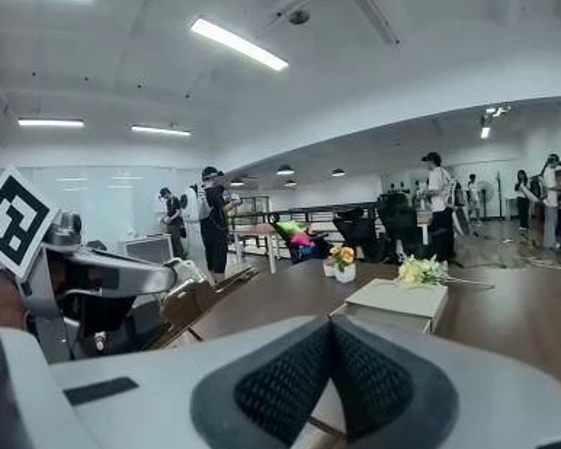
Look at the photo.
The photo places the container at (393, 302) at a depth of 0.49 meters.
Relative to the camera, the spot at (310, 96) sits at a depth of 3.44 meters.
The 3D distance between the container at (393, 302) and the spot at (153, 89) comes to 5.24 meters.
